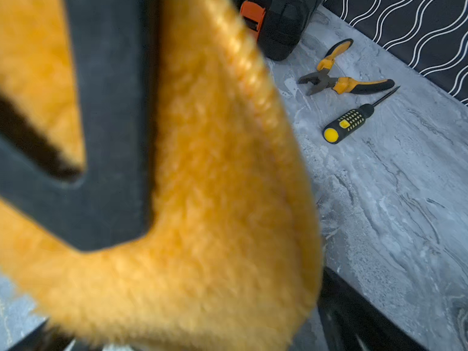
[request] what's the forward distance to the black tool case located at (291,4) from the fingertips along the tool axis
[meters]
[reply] 0.277m
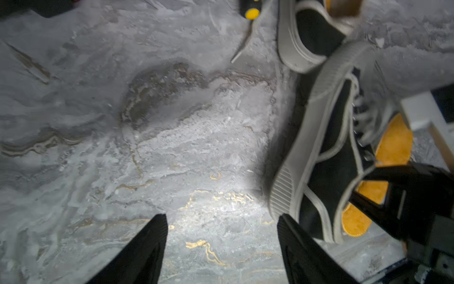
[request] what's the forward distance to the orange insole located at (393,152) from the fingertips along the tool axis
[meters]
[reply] 0.182m
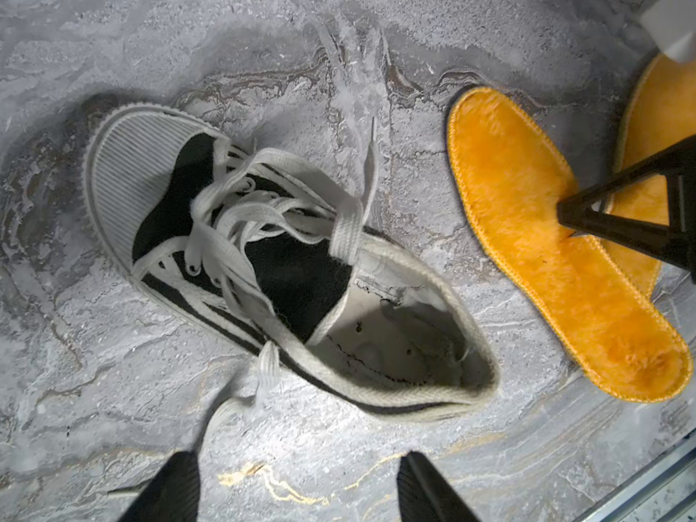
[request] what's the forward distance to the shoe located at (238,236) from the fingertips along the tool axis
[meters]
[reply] 0.083m
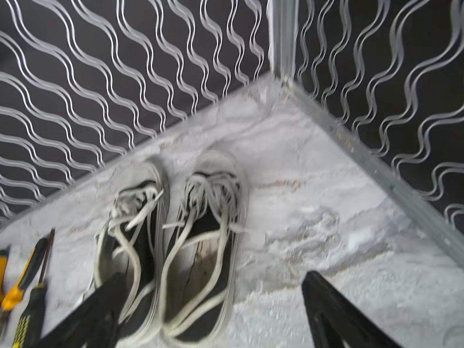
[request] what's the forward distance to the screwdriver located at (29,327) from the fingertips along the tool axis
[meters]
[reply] 0.099m
